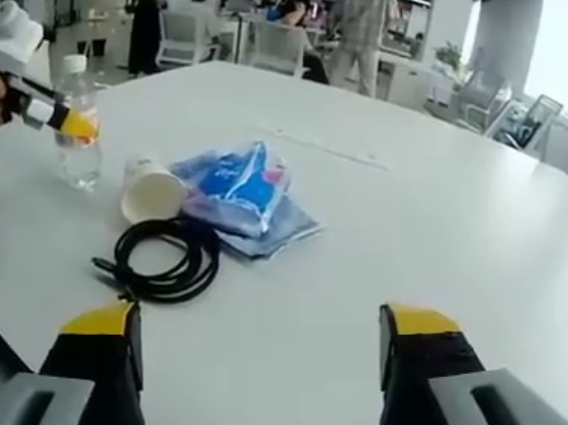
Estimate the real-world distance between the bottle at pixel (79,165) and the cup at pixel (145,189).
about 104 mm
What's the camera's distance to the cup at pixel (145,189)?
about 332 mm
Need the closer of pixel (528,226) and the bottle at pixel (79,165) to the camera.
the bottle at pixel (79,165)
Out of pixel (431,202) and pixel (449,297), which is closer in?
pixel (449,297)
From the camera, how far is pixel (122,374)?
about 72 mm
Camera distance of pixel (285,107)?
about 802 mm
